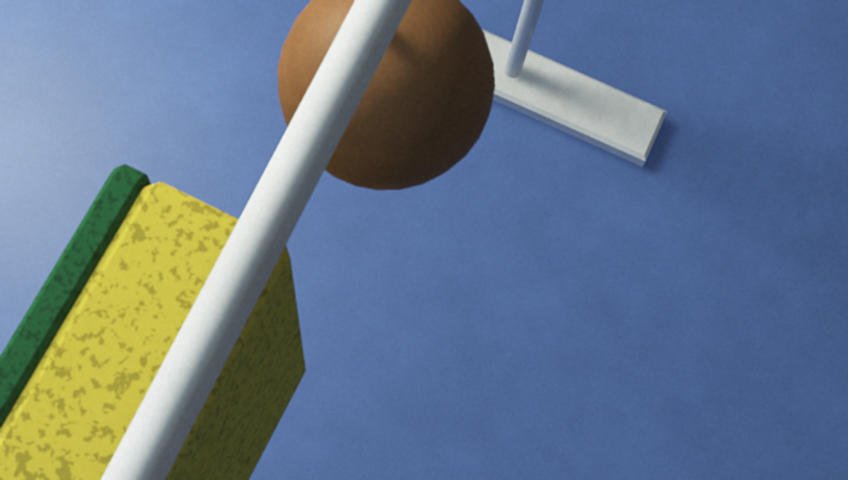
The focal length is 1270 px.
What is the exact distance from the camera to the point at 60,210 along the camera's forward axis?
62.3cm

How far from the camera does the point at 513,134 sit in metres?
0.648

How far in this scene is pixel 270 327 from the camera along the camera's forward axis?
0.760 ft

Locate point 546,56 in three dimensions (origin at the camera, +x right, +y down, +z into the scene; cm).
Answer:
(6.4, -9.6, 66.2)

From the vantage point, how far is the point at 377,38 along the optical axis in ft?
0.688

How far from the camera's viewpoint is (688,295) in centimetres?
62.9

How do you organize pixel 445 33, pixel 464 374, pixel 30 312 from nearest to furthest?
pixel 30 312 → pixel 445 33 → pixel 464 374

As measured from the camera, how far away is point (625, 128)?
64.0 cm

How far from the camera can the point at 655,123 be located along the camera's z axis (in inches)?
25.26

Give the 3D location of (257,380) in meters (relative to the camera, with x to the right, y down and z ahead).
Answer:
(-0.032, 0.027, 0.246)

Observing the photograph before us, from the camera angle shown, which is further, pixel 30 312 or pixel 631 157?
pixel 631 157

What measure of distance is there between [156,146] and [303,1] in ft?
0.357

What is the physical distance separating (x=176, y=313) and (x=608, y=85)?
46.7cm

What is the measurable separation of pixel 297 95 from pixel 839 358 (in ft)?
1.502

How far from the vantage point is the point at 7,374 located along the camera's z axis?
0.205 metres

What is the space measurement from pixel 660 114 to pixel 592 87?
37mm

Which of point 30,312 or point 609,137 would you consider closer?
point 30,312

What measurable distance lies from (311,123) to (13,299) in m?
0.445

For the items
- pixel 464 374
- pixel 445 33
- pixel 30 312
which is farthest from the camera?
pixel 464 374

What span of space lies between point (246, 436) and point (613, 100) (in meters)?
0.414

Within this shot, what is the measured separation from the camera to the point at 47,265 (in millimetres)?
614

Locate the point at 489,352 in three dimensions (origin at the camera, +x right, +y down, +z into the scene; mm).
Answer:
(32, 55, 615)
